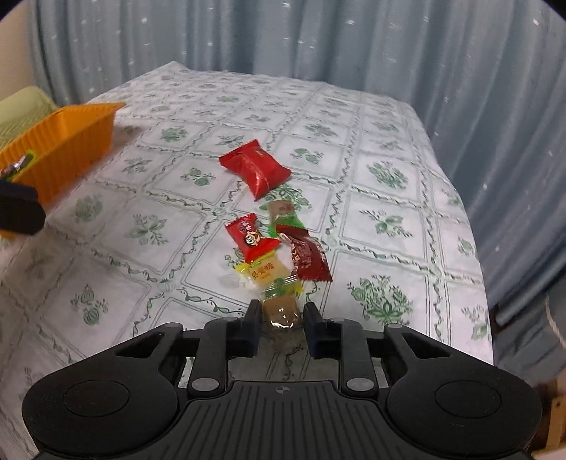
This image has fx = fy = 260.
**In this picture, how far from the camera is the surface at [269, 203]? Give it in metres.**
0.235 metres

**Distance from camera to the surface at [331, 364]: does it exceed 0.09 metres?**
yep

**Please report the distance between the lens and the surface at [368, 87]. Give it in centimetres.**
62.9 centimetres

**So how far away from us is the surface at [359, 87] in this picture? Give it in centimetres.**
65.4 centimetres

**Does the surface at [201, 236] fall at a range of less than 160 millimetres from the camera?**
nope

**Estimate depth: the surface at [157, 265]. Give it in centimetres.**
19.3 centimetres

